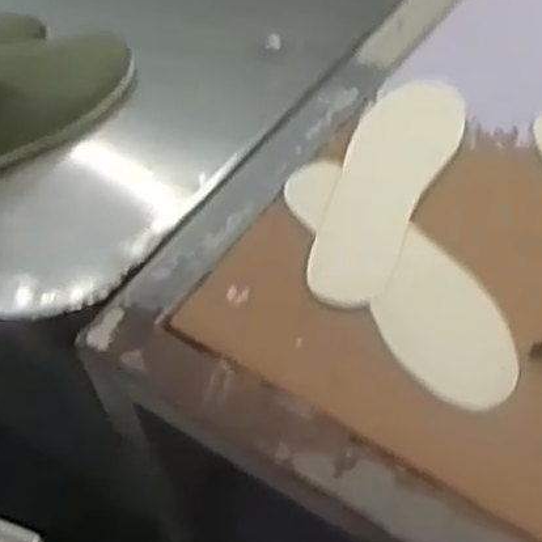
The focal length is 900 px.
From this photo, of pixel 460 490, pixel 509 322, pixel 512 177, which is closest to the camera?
pixel 460 490

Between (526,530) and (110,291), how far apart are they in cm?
32.2

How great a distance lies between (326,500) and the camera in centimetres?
52.9

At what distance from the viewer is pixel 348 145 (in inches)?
27.60

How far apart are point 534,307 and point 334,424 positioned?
0.158 m

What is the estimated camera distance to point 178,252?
0.652 meters

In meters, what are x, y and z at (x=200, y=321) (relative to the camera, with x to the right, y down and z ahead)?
(-0.047, 0.034, 0.613)

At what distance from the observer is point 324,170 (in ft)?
2.253

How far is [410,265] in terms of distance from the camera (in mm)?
622

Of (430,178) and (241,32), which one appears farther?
(241,32)

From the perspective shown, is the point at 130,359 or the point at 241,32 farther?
the point at 241,32

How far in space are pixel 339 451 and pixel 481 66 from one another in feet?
1.783

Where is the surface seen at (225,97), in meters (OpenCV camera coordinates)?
(-0.039, -0.153, 0.800)

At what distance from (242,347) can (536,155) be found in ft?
0.912

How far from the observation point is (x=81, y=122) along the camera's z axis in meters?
0.746

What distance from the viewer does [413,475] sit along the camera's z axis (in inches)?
21.14

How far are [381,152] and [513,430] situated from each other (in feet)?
0.816

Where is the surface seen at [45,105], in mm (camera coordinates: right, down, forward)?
(-179, -131, 727)

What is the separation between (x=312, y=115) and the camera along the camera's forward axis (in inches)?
28.57

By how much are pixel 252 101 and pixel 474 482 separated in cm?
39.8

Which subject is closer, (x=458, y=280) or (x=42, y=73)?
(x=458, y=280)

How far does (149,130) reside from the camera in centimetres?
76.3

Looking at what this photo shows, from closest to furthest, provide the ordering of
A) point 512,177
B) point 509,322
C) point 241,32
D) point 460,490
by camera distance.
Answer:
point 460,490 → point 509,322 → point 512,177 → point 241,32
